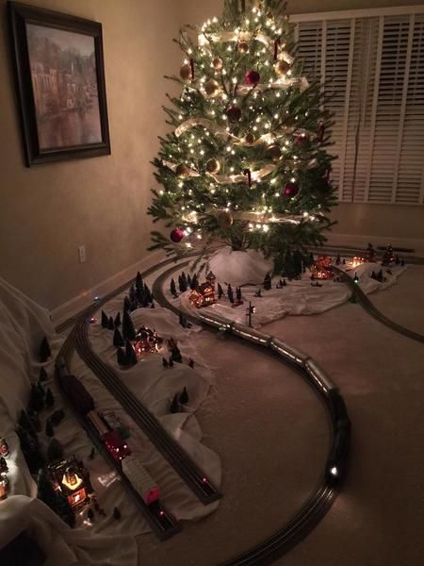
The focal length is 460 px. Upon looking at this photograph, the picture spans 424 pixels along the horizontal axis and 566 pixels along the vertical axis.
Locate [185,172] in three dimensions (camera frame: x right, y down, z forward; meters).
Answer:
(-0.20, -0.82, 3.44)

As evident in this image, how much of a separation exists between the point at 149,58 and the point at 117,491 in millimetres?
3788

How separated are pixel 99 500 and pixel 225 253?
252 cm

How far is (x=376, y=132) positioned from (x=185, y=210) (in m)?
2.40

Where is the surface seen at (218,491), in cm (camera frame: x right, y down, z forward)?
(2, 84, 187)

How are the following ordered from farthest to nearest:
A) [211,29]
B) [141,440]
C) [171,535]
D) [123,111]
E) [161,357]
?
1. [123,111]
2. [211,29]
3. [161,357]
4. [141,440]
5. [171,535]

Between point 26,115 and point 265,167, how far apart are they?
1.65 metres

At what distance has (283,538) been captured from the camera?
167cm

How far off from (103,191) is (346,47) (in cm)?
280

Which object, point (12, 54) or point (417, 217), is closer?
point (12, 54)

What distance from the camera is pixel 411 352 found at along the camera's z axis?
9.43ft

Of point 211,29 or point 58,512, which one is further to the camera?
point 211,29

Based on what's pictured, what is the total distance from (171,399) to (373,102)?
3790 mm

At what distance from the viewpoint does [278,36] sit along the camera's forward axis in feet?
10.8

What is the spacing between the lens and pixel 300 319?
133 inches

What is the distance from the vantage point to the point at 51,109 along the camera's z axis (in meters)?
3.18

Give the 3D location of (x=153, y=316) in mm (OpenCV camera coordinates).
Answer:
(-407, 231, 3211)

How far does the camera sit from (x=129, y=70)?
4.03 meters

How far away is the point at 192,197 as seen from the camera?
143 inches

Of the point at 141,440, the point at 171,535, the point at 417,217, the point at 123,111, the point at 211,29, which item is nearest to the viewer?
the point at 171,535

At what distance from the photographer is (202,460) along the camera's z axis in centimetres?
202

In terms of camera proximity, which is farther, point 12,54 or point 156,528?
point 12,54

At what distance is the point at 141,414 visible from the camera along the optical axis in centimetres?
232
